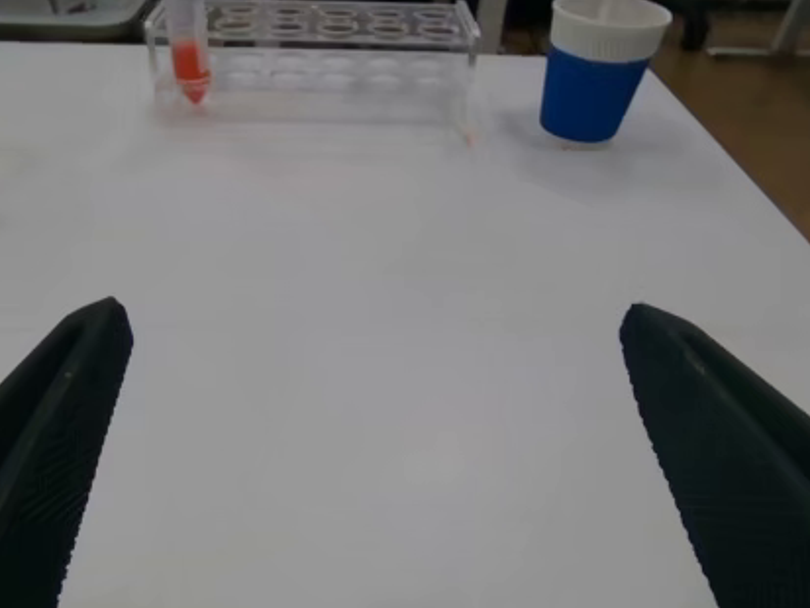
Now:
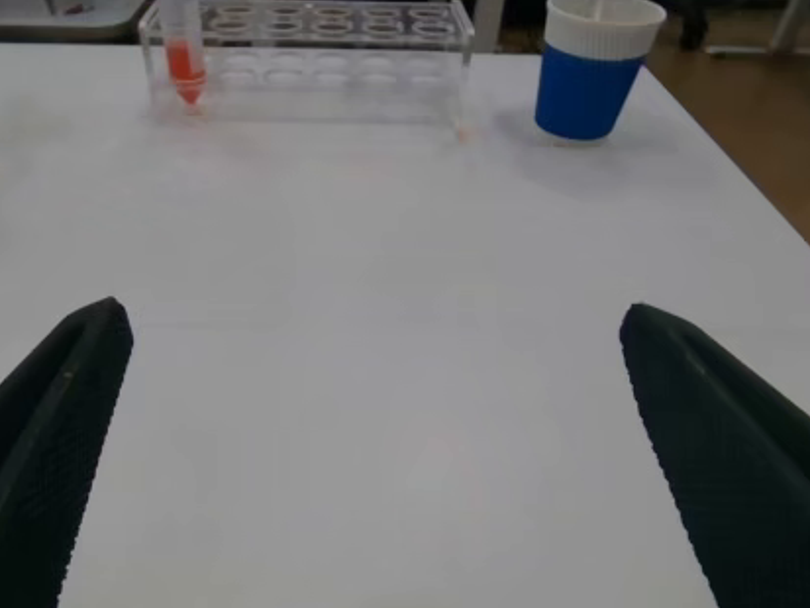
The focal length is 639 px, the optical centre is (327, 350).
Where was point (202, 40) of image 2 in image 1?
[208, 40]
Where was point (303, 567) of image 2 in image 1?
[310, 569]
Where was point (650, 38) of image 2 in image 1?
[655, 40]
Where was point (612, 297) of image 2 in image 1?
[613, 297]
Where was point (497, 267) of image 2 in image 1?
[502, 269]
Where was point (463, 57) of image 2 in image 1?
[469, 59]
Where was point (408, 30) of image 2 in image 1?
[414, 31]
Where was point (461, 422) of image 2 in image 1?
[467, 424]
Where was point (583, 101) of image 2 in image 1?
[588, 103]
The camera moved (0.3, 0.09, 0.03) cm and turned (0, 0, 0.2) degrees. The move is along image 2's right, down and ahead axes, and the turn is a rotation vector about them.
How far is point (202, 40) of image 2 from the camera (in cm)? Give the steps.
Same point in image 1: (208, 40)
Lens distortion: small
Without the rotation = (208, 40) rotated by (0, 0, -0.2) degrees = (207, 40)
Disparity in x = 207 - 202 = 5 px, too small to triangulate
Depth by eye ~ 47.0 cm
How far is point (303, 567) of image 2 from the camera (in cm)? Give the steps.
Same point in image 1: (310, 569)
Lens distortion: small
Without the rotation = (310, 569) rotated by (0, 0, -0.2) degrees = (311, 569)
Disparity in x = 311 - 303 = 8 px, too small to triangulate
Depth by eye ~ 24.2 cm
